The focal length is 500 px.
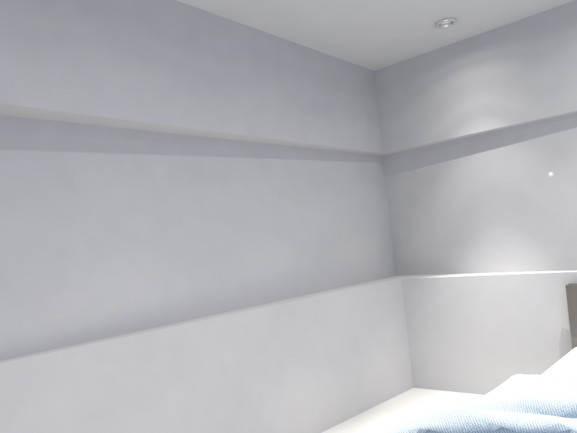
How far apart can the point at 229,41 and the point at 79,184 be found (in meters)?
1.35

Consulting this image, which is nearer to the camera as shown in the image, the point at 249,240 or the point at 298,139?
the point at 249,240

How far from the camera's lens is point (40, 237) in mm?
2358

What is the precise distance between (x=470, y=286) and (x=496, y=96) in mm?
1454

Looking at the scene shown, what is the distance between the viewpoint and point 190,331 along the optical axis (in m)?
2.76

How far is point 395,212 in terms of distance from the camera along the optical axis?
4.51m

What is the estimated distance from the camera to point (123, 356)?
2490mm

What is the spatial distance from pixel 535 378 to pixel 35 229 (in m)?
2.53

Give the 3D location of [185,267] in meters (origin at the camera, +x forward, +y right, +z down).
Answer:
(2.92, -0.60, 0.30)

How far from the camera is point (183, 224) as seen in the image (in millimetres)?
2943

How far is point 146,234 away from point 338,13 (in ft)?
6.18

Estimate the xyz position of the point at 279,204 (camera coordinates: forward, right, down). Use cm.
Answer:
(355, -6, -9)

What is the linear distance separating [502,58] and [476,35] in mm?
295

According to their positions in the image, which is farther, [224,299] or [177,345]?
[224,299]

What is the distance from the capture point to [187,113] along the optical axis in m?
2.87

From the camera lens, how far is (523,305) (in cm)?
361

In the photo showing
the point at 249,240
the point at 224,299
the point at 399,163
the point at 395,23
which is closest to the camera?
the point at 224,299

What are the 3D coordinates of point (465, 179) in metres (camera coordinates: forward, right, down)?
(4.06, 1.44, -0.30)

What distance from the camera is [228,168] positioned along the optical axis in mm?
3239

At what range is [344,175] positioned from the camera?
13.6ft

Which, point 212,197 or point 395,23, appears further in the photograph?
point 395,23

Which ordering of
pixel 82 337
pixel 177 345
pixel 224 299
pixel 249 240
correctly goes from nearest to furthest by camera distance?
pixel 82 337 < pixel 177 345 < pixel 224 299 < pixel 249 240

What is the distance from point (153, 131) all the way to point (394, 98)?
2.33 metres
